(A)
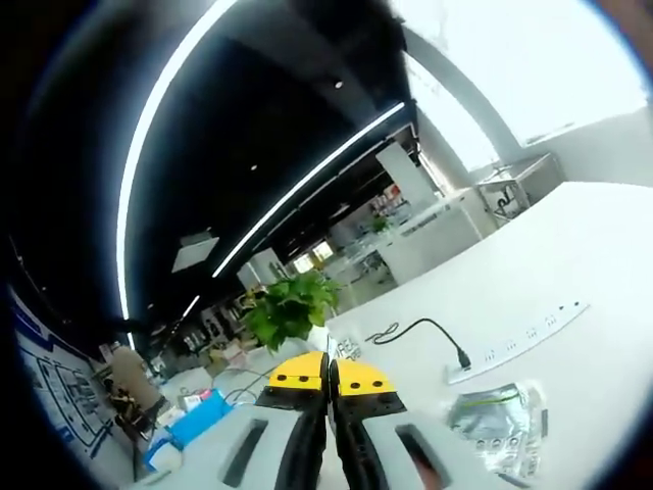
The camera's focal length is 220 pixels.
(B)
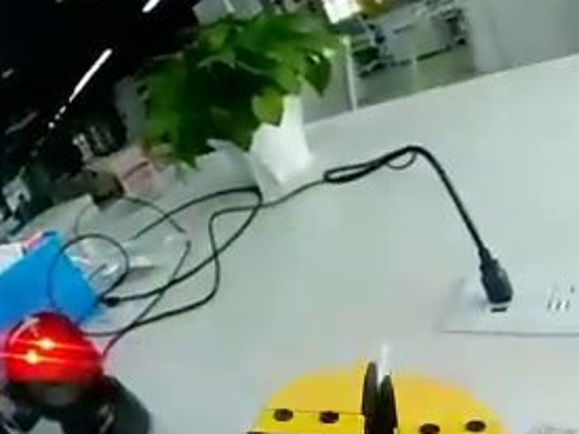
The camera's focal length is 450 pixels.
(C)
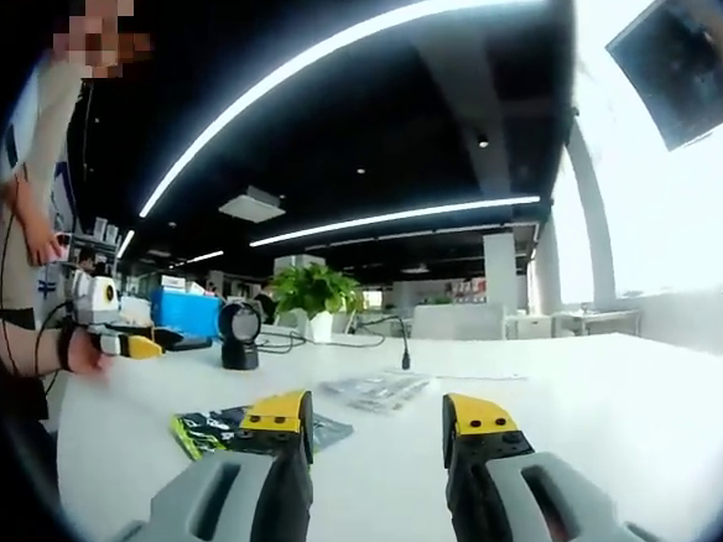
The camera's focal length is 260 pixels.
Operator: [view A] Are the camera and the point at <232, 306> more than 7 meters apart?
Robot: Nope.
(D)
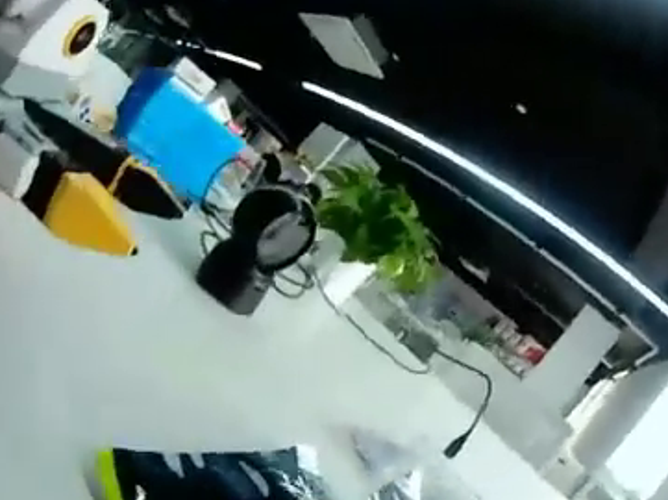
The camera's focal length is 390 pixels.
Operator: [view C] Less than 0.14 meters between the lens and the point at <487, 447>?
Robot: Yep.
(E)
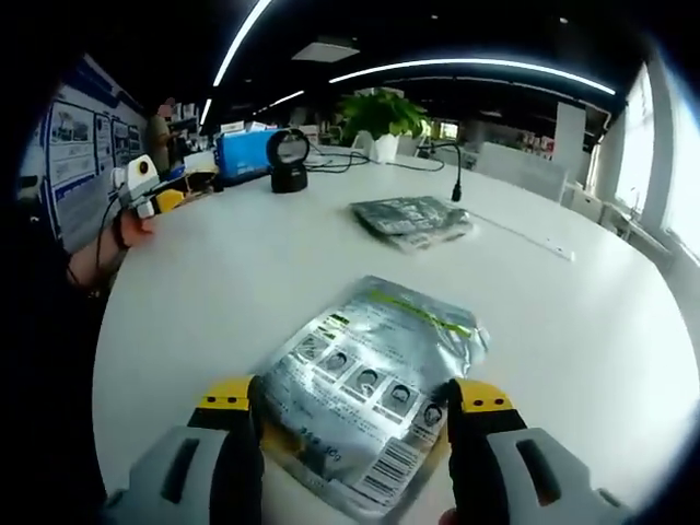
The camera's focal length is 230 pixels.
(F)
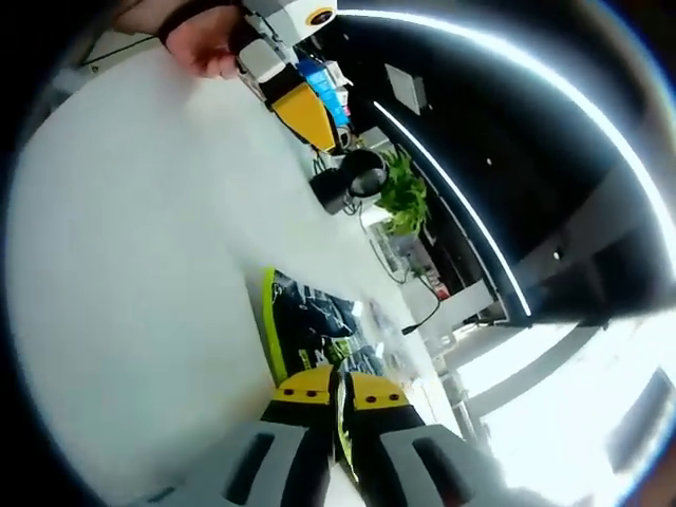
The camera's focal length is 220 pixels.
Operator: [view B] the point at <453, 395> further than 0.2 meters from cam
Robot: Nope.
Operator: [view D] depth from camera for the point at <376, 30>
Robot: 3.48 meters from the camera.
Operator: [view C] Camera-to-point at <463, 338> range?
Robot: Roughly 1.06 meters.
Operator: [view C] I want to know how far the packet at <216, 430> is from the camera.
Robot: Approximately 0.19 meters.
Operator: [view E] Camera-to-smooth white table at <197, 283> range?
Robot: It's roughly 0.19 meters from the lens.
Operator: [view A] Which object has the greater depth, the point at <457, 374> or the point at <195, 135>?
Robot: The point at <195, 135> is further.
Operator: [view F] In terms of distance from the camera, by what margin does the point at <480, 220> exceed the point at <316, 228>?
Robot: 3.21 meters, approximately.
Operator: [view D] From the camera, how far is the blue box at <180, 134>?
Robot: I'd estimate 0.62 meters.
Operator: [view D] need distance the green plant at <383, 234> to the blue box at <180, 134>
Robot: Just about 0.48 meters.
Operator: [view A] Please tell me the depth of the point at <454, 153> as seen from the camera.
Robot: It's roughly 3.20 meters from the lens.
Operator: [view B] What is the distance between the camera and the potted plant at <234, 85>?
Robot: About 0.65 meters.
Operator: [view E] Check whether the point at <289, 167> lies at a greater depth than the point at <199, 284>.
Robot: Yep.
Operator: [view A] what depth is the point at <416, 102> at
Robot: 3.15 meters or so.
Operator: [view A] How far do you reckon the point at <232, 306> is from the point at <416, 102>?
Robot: About 6.29 meters.
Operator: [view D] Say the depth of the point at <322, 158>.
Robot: The depth is 5.71 meters.
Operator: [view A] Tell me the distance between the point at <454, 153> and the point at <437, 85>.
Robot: Just about 1.61 meters.
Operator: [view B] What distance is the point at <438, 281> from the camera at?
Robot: 0.34 meters.
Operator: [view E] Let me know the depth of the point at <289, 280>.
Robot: Roughly 0.20 meters from the viewpoint.
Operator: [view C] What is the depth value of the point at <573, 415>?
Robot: Close to 0.19 meters.
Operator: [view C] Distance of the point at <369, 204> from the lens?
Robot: That's 4.12 meters.
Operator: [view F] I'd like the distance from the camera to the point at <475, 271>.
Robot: The depth is 4.81 meters.
